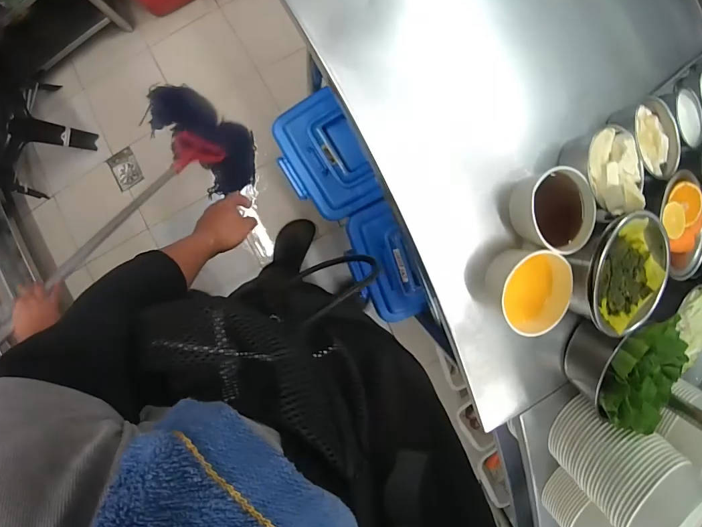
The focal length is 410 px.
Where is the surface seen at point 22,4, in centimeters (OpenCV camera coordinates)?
(-88.2, -73.1, 70.5)

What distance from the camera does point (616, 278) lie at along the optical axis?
48.0cm

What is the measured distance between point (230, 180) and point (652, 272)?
1.262 m

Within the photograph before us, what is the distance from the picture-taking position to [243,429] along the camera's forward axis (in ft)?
0.392

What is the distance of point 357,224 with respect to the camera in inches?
38.74

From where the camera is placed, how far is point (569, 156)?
54.8 cm

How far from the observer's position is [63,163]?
1.261 meters

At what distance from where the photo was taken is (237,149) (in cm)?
131.0

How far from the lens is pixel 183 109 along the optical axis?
1.271 metres

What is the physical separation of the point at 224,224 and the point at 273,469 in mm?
487

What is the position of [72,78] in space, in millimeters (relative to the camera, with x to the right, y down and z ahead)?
(-1048, -714, 1206)

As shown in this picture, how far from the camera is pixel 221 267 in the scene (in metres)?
1.053

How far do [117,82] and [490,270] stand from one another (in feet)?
4.656

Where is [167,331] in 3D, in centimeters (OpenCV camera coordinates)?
(-11.4, 4.5, 24.2)

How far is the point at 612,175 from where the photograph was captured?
0.468m
